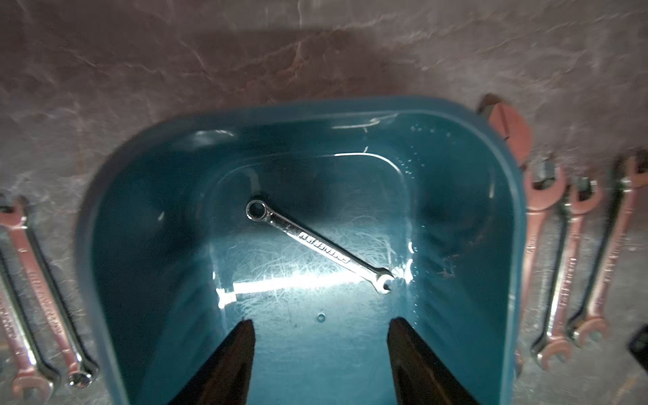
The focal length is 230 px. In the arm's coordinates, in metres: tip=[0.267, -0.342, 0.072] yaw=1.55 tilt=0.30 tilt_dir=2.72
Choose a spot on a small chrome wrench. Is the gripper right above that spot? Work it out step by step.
Small chrome wrench: pixel (260, 213)
Where the gripper would land: (311, 262)
Offset right in the picture ≈ -0.033 m
Offset up in the picture ≈ 0.034 m
Picture right, in the arm's axes = (cos(yaw), sin(yaw)) = (cos(1.55), sin(1.55)) = (0.021, 1.000)
Picture up, in the arm's axes = (-sin(yaw), cos(yaw)) = (-1.000, 0.021)
Move = offset right × picture right + offset up × picture up = -0.033 × (0.021, 1.000) + 0.034 × (-1.000, 0.021) = (-0.035, -0.032) m
Goal = tip + move = (0.267, -0.342) + (-0.035, -0.032) = (0.232, -0.374) m
Distance to move = √((-0.035)² + (-0.032)²) = 0.047 m
Lined up (within 0.02 m)? 0.047 ≥ 0.02, so no
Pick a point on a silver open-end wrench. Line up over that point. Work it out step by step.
Silver open-end wrench: pixel (552, 345)
Where the gripper would land: (311, 262)
Offset right in the picture ≈ 0.207 m
Offset up in the picture ≈ -0.085 m
Picture right, in the arm's axes = (cos(yaw), sin(yaw)) = (cos(1.55), sin(1.55)) = (0.021, 1.000)
Picture up, in the arm's axes = (-sin(yaw), cos(yaw)) = (-1.000, 0.021)
Move = offset right × picture right + offset up × picture up = 0.207 × (0.021, 1.000) + (-0.085) × (-1.000, 0.021) = (0.089, 0.205) m
Goal = tip + move = (0.267, -0.342) + (0.089, 0.205) = (0.356, -0.137) m
Distance to move = √(0.089² + 0.205²) = 0.223 m
Lined up already (within 0.02 m)? 0.223 ≥ 0.02, so no
